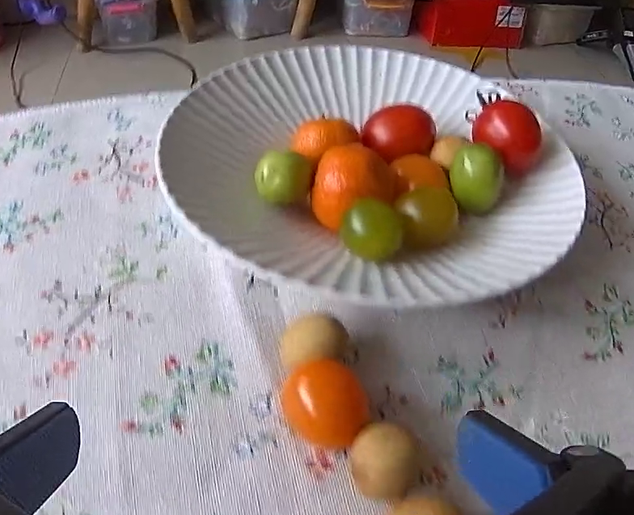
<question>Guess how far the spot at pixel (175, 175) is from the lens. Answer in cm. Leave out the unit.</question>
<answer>26.3</answer>
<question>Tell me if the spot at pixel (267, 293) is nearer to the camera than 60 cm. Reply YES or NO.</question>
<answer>YES</answer>
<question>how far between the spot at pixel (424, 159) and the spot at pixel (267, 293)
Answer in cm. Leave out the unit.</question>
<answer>10.2</answer>
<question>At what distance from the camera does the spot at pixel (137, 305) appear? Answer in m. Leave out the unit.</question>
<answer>0.259</answer>
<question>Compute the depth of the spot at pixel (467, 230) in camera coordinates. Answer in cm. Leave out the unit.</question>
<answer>28.1</answer>
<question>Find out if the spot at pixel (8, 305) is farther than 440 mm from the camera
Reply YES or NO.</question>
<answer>NO</answer>
